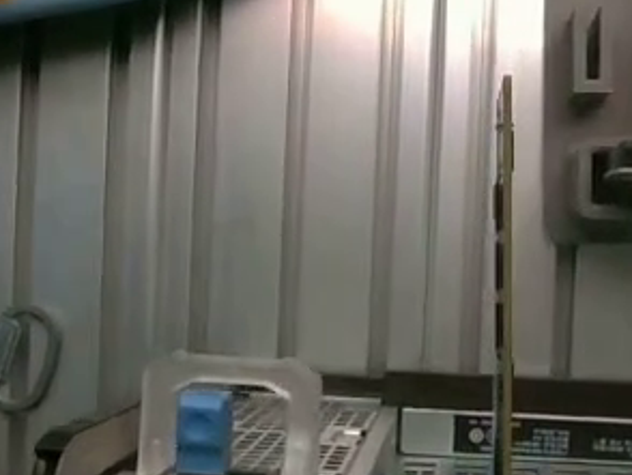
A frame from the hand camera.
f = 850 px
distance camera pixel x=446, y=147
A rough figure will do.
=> 14 inches
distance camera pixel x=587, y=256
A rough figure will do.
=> 14 inches
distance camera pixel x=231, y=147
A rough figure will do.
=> 15 inches
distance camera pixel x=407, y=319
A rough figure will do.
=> 14 inches
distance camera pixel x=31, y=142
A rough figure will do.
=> 15 inches
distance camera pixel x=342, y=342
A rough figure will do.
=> 14 inches
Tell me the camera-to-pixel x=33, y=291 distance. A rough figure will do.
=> 15 inches
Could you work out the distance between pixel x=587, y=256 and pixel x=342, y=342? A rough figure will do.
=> 4 inches
